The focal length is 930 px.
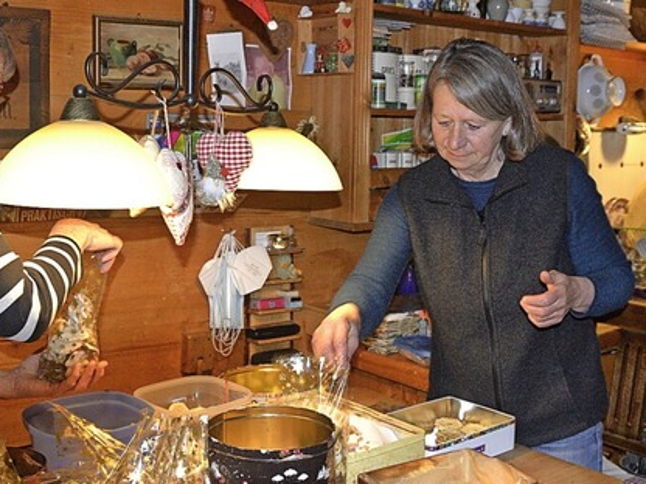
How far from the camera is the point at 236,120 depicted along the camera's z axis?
9.02 feet

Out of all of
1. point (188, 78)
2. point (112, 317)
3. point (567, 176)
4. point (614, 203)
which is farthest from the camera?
point (614, 203)

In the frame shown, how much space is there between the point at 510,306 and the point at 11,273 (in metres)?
1.02

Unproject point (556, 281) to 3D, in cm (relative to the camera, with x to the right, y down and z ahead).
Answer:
(43, 7, 169)

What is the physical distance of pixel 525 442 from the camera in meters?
1.88

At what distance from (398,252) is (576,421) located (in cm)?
51

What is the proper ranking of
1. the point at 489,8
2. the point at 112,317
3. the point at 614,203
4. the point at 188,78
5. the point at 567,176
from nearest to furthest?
the point at 188,78 → the point at 567,176 → the point at 112,317 → the point at 489,8 → the point at 614,203

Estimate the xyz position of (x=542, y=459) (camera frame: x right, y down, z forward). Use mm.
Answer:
(402, 400, 1698)

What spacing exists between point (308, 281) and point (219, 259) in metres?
0.35

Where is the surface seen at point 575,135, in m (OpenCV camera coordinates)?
(0.96, -0.41, 3.54)

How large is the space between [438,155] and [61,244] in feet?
2.94

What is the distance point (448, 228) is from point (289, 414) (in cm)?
79

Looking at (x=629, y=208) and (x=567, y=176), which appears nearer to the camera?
(x=567, y=176)

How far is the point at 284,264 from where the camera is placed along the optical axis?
9.34ft

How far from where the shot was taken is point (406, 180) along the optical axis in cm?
206

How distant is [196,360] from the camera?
2694 mm

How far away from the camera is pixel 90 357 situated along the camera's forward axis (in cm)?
160

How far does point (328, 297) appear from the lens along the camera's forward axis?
3000mm

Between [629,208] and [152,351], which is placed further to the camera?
[629,208]

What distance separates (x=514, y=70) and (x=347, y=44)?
909 mm

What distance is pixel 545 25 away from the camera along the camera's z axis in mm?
3218

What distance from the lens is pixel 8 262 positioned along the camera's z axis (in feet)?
4.32

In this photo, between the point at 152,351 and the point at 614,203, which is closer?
the point at 152,351
